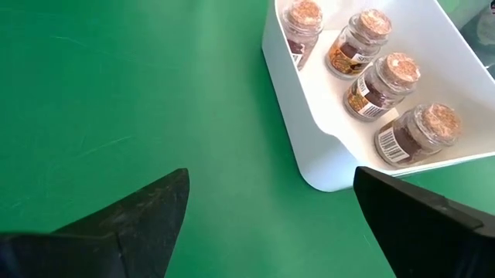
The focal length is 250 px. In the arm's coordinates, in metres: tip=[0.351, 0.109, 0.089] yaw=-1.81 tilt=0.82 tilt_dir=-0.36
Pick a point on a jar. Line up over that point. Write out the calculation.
Jar: at (420, 133)
Spot straight below the gripper: (244, 216)
Gap right in the image ≈ 0.129 m
Gap up in the image ≈ 0.056 m
Image right, in the arm's axes = (cos(yaw), sin(yaw)) = (cos(-1.81), sin(-1.81)) = (-0.237, -0.972)
Image up, in the arm's axes = (-sin(yaw), cos(yaw)) = (0.972, -0.237)
Move = gap right × image right + gap up × image up = 0.129 × (-0.237, -0.972) + 0.056 × (0.972, -0.237) = (0.024, -0.139) m
New position = tip + move = (0.351, 0.109) + (0.024, -0.139) = (0.375, -0.030) m
Length of the move = √(0.024² + (-0.139)²) = 0.141 m
Lined up before the move (within 0.02 m)? 0.141 ≥ 0.02, so no
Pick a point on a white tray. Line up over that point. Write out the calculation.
White tray: at (330, 137)
Spot straight below the gripper: (244, 216)
Gap right in the image ≈ 0.045 m
Gap up in the image ≈ 0.038 m
Image right, in the arm's axes = (cos(yaw), sin(yaw)) = (cos(-1.81), sin(-1.81)) = (-0.237, -0.972)
Image up, in the arm's axes = (-sin(yaw), cos(yaw)) = (0.972, -0.237)
Move = gap right × image right + gap up × image up = 0.045 × (-0.237, -0.972) + 0.038 × (0.972, -0.237) = (0.026, -0.053) m
New position = tip + move = (0.351, 0.109) + (0.026, -0.053) = (0.377, 0.056) m
Length of the move = √(0.026² + (-0.053)²) = 0.059 m
Lined up before the move (within 0.02 m)? 0.059 ≥ 0.02, so no
